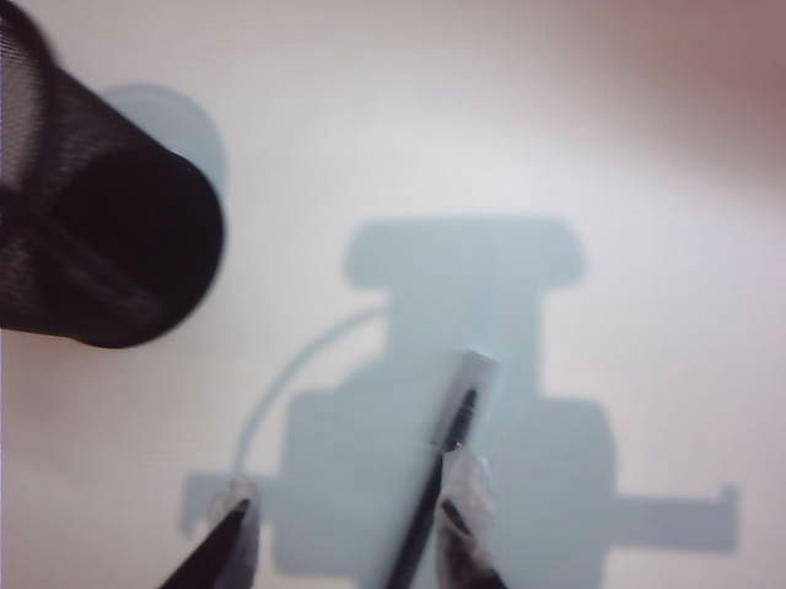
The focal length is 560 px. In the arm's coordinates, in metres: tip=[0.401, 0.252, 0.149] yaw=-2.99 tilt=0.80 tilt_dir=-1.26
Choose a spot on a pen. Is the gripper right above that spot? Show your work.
Pen: at (424, 507)
Going straight down, the gripper lands at: (424, 468)
Error right in the picture ≈ 0.000 m
Error up in the picture ≈ -0.013 m
Picture right, in the arm's axes = (cos(yaw), sin(yaw)) = (cos(-2.99), sin(-2.99)) = (-0.989, -0.151)
Picture up, in the arm's axes = (-sin(yaw), cos(yaw)) = (0.151, -0.989)
Move = error right * picture right + error up * picture up = 0.000 * (-0.989, -0.151) + (-0.013) * (0.151, -0.989) = (-0.002, 0.013) m
Target = tip + move = (0.401, 0.252) + (-0.002, 0.013) = (0.399, 0.265) m
Length of the move = sqrt((-0.002)^2 + 0.013^2) = 0.013 m
Lined up (within 0.02 m)? 0.013 < 0.02, so yes
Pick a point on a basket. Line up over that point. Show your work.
Basket: at (98, 234)
Going straight down, the gripper lands at: (424, 468)
Error right in the picture ≈ -0.086 m
Error up in the picture ≈ 0.066 m
Picture right, in the arm's axes = (cos(yaw), sin(yaw)) = (cos(-2.99), sin(-2.99)) = (-0.989, -0.151)
Picture up, in the arm's axes = (-sin(yaw), cos(yaw)) = (0.151, -0.989)
Move = error right * picture right + error up * picture up = -0.086 * (-0.989, -0.151) + 0.066 * (0.151, -0.989) = (0.095, -0.052) m
Target = tip + move = (0.401, 0.252) + (0.095, -0.052) = (0.496, 0.200) m
Length of the move = sqrt(0.095^2 + (-0.052)^2) = 0.108 m
Lined up before the move (within 0.02 m)? 0.108 >= 0.02, so no
